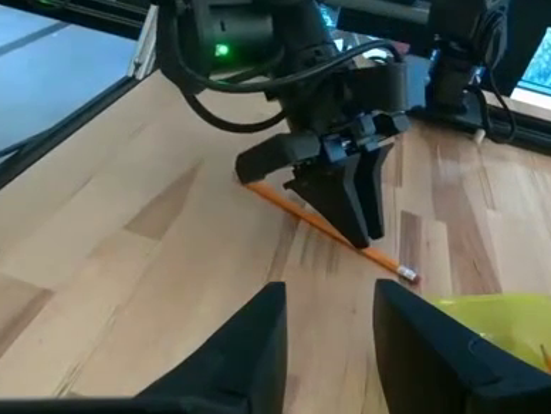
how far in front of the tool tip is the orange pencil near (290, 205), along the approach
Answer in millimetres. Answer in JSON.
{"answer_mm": 285}

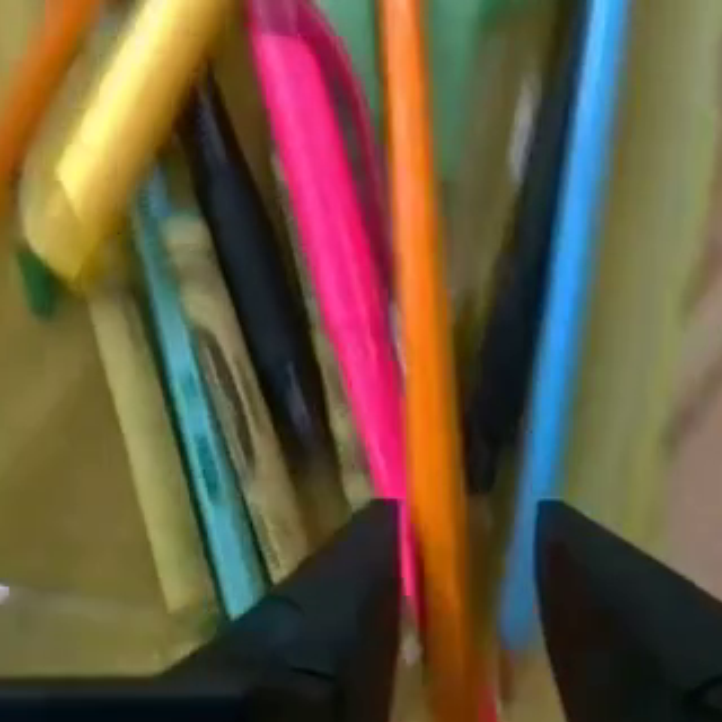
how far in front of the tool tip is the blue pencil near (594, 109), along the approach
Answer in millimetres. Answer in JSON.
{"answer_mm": 38}

